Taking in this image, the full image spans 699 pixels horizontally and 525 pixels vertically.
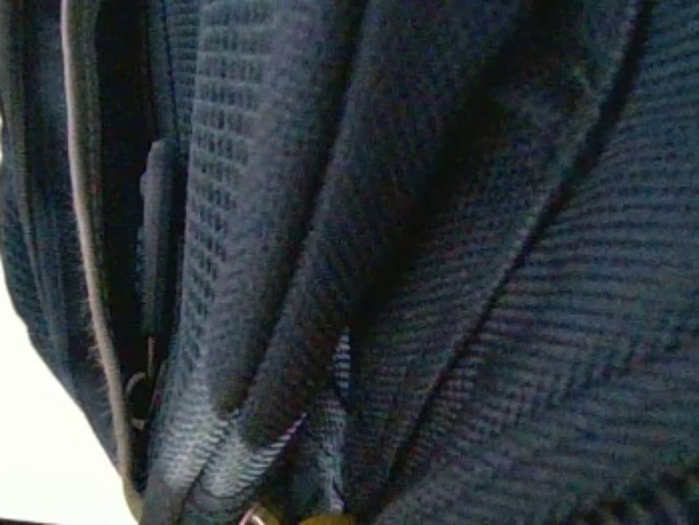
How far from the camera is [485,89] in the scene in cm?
7.4

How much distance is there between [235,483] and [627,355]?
55 millimetres

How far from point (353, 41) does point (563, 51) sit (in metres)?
0.02

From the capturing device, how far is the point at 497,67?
0.242ft

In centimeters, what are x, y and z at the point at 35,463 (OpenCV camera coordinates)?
(-20.2, 13.0, 51.1)

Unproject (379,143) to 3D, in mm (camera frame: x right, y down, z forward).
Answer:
(3, -11, 75)

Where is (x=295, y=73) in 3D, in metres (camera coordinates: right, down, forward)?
(-0.005, -0.017, 0.073)

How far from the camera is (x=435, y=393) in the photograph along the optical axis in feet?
0.25

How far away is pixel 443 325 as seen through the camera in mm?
76

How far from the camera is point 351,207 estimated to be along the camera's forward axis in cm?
7.7

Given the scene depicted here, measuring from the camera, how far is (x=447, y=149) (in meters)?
0.08

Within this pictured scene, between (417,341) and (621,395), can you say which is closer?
(621,395)

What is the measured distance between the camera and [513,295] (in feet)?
0.23

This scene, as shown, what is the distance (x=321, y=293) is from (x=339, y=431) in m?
0.02

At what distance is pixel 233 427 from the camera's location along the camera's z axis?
9.3cm

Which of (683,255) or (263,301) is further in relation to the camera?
(263,301)

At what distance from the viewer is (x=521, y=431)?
0.06 m

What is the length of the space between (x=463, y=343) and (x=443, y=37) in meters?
0.03

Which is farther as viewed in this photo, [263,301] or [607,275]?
[263,301]

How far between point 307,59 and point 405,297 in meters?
0.03
